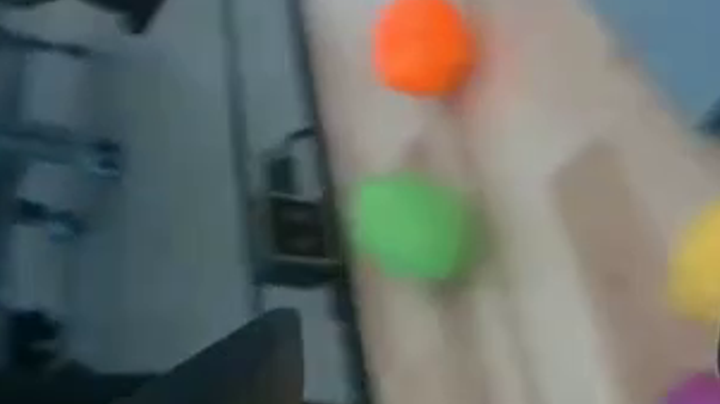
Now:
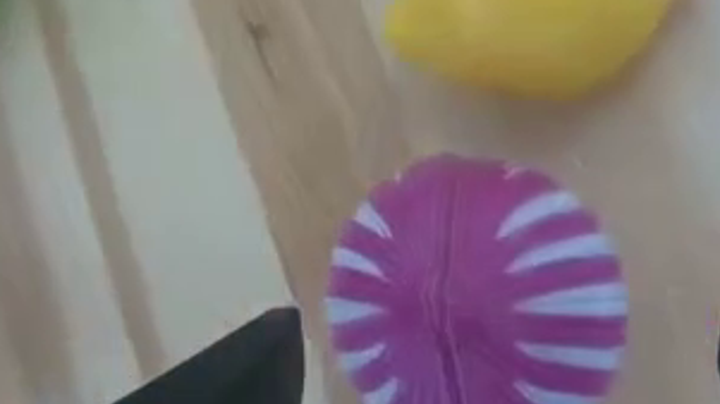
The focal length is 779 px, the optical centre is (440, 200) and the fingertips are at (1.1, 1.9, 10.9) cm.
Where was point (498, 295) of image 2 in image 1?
out of view
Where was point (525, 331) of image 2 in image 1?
out of view
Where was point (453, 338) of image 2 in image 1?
out of view
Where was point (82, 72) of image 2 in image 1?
[522, 314]
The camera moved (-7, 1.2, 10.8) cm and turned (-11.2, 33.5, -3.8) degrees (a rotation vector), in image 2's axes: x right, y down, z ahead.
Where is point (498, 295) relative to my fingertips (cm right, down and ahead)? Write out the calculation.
Match in image 1: out of view, so can't triangulate
Depth ~ 12.3 cm
Right of the camera = (x - centre x) * depth / focal length = (498 - 440) * 12.3 / 779 = 0.9 cm
Down from the camera = (y - centre y) * depth / focal length = (295 - 200) * 12.3 / 779 = 1.5 cm
Offset = (right, down, depth) - fingertips = (0.9, 1.5, 12.3) - (1.1, 1.9, 10.9) = (-0.2, -0.4, 1.4) cm
Would closing now pinch that exact spot? maybe
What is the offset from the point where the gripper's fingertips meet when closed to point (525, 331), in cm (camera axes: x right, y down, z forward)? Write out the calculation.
Match in image 1: out of view, so can't triangulate
Depth ~ 12.4 cm
Right of the camera = (x - centre x) * depth / focal length = (525 - 440) * 12.4 / 779 = 1.4 cm
Down from the camera = (y - centre y) * depth / focal length = (331 - 200) * 12.4 / 779 = 2.1 cm
Offset = (right, down, depth) - fingertips = (1.4, 2.1, 12.4) - (1.1, 1.9, 10.9) = (0.3, 0.2, 1.5) cm
Would closing now pinch that exact spot? maybe
